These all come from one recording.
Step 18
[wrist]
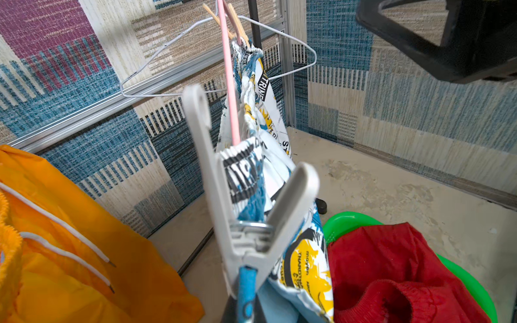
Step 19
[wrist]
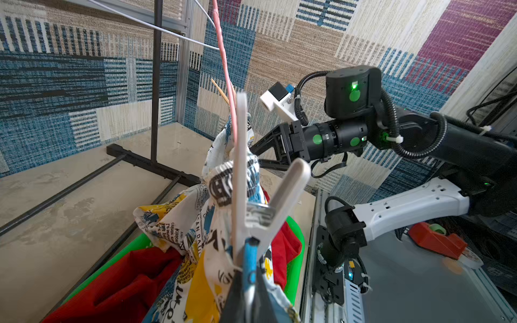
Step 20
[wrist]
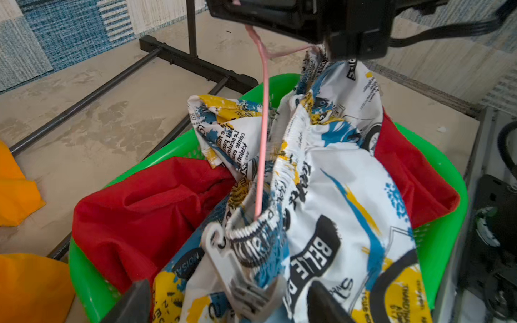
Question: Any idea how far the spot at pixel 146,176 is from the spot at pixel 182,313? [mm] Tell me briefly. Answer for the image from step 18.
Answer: 368 millimeters or so.

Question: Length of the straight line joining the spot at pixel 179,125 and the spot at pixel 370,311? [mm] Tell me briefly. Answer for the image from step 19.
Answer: Just about 793 millimeters.

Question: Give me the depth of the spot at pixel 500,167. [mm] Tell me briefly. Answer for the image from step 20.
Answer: The camera is 432 millimeters from the spot at pixel 500,167.

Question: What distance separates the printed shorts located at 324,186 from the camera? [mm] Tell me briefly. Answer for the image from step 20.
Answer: About 197 millimeters from the camera.

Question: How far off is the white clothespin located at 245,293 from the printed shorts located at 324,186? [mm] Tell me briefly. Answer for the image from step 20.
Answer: Just about 100 millimeters.

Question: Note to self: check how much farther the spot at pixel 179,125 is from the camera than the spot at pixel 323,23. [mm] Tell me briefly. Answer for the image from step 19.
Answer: About 198 millimeters further away.

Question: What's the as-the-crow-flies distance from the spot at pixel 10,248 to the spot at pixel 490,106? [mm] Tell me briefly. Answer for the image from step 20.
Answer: Just about 838 millimeters.

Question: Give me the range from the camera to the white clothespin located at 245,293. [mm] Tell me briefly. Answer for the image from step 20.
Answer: I'd say 129 millimeters.

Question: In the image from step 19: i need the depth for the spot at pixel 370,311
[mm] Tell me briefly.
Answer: Depth: 386 millimeters.

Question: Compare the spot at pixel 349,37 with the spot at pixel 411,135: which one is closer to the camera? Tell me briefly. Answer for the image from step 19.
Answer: The spot at pixel 411,135, by the look of it.

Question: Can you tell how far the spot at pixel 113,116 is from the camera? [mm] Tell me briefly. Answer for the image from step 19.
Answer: I'd estimate 646 millimeters.

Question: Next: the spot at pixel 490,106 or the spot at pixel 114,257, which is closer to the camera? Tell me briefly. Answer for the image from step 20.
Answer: The spot at pixel 114,257, by the look of it.

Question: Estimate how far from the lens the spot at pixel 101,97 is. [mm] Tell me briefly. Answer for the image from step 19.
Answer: That's 586 millimeters.

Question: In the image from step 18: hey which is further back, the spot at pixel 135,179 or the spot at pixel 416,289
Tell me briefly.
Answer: The spot at pixel 135,179, by depth.

